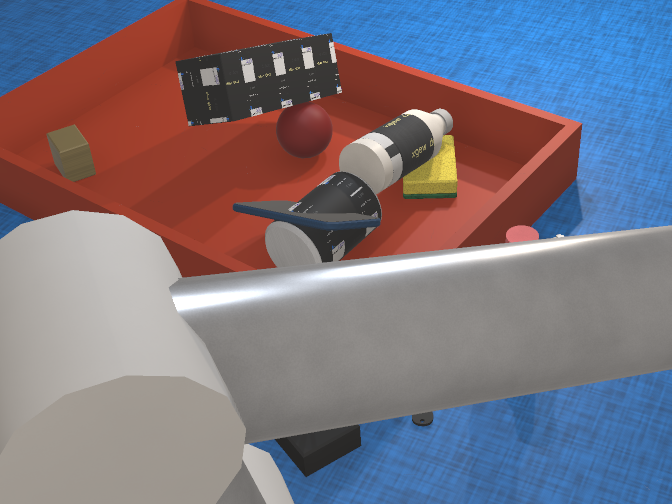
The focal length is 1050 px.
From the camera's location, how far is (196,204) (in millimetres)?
1194

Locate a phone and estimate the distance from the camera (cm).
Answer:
(306, 219), 101.2 cm

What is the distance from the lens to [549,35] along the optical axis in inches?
57.25

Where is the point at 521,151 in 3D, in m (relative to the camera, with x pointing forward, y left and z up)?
(1.206, -0.214, 0.116)

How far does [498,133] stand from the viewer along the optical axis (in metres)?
1.213

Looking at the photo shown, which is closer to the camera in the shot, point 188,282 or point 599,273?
point 188,282

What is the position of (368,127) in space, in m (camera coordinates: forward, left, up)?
(1.296, -0.040, 0.154)

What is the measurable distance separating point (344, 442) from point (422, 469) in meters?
0.070

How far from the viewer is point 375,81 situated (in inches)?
50.88

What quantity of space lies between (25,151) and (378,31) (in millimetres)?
515

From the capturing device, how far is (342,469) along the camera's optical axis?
89.7cm

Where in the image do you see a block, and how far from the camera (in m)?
[71,153], 1.218 m

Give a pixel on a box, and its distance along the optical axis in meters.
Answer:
[258, 79], 1.145 meters

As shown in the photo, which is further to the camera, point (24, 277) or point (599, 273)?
point (599, 273)

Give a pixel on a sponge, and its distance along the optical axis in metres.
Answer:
(434, 175), 1.169 metres

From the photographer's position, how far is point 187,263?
40.79 inches

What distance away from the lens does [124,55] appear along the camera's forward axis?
1.377 meters

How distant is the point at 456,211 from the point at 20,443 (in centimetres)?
80.0

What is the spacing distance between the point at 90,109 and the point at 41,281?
0.951 meters

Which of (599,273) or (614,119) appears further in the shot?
(614,119)

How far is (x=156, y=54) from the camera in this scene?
142.2 cm
